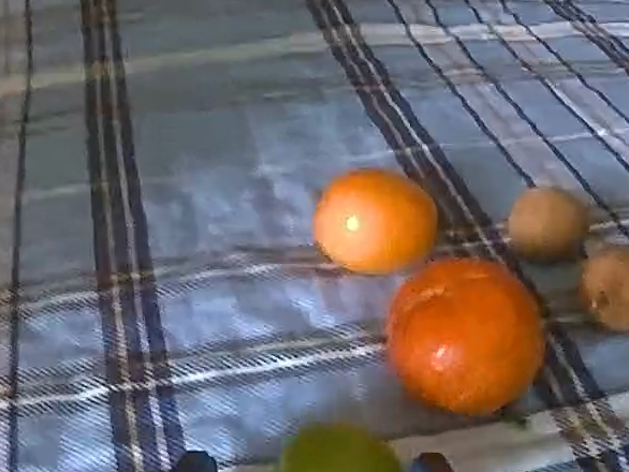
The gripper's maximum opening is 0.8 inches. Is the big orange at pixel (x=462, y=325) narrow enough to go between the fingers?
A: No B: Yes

A: No

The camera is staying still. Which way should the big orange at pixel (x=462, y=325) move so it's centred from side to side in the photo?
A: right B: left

B: left

